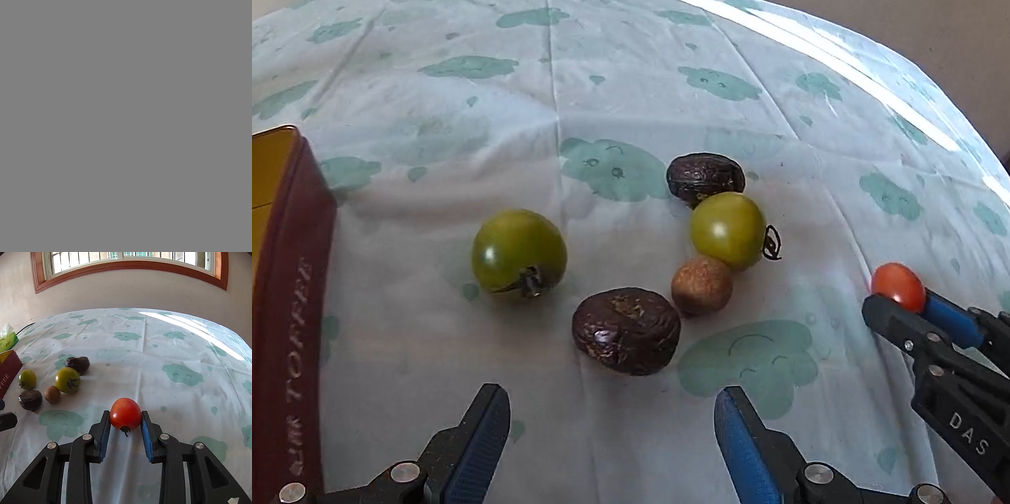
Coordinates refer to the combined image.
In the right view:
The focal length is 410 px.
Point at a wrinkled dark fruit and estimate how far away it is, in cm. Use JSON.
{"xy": [625, 331], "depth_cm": 13.5}
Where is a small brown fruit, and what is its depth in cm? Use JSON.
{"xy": [702, 284], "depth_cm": 15.8}
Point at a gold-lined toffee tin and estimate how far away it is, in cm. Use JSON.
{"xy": [288, 301], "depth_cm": 11.5}
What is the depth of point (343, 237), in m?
0.166
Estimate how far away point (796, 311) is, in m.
0.181
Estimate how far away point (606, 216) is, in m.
0.191
